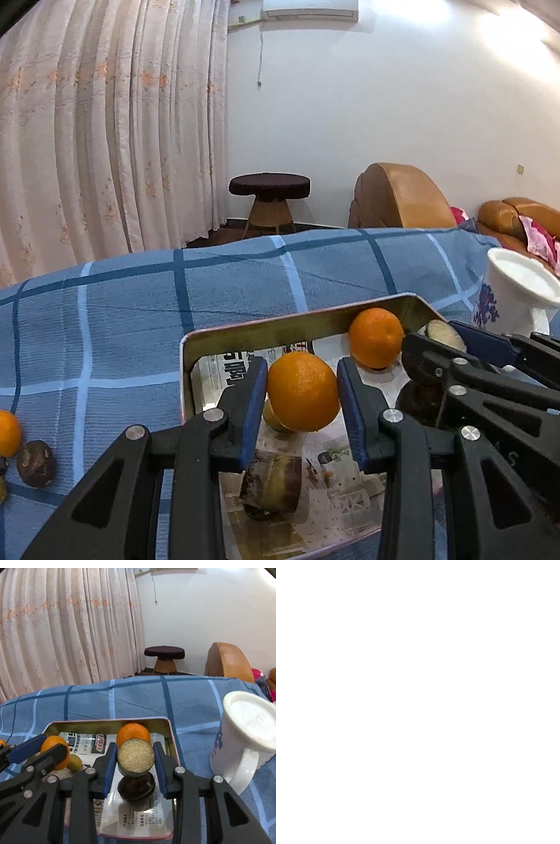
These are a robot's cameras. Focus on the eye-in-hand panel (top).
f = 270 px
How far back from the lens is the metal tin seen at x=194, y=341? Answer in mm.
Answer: approximately 173 mm
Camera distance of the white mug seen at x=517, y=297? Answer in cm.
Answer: approximately 15.0 cm
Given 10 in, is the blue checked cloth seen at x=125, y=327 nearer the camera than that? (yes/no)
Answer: yes
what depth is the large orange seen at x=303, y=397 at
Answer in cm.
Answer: approximately 10.5 cm
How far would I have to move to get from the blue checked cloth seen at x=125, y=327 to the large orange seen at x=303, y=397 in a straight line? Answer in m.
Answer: approximately 0.179 m
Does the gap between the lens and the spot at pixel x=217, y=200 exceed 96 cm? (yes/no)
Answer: yes
